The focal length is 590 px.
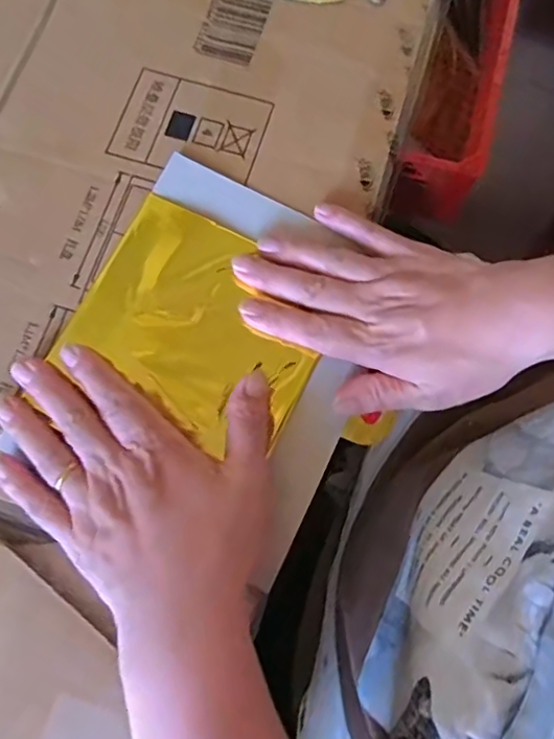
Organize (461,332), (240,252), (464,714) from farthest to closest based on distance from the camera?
(240,252), (461,332), (464,714)

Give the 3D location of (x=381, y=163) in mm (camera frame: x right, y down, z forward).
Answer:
(66, -130, 349)

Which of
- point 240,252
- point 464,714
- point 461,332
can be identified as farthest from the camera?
point 240,252

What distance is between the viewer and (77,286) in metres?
0.350

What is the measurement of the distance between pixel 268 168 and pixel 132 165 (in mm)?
84

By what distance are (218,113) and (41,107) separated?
11.2cm

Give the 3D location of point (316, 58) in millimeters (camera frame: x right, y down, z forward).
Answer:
(26, -208, 362)

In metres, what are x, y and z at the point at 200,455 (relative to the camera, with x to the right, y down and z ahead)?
(-0.037, 0.040, 0.311)

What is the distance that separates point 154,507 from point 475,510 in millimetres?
172

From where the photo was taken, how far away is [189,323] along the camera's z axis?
0.340 meters

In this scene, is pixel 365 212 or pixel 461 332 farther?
pixel 365 212

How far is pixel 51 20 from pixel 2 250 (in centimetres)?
16.0

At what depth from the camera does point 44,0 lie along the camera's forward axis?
372 mm

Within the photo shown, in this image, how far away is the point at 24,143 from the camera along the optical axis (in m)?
0.363

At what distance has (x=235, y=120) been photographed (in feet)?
1.175

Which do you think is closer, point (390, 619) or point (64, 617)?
point (64, 617)

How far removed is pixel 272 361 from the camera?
0.337 metres

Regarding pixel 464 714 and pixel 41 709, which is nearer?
pixel 464 714

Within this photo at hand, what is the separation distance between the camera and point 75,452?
318 millimetres

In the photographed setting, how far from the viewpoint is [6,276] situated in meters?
0.354

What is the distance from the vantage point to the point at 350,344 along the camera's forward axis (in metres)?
0.319

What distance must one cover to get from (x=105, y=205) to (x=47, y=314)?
72 millimetres
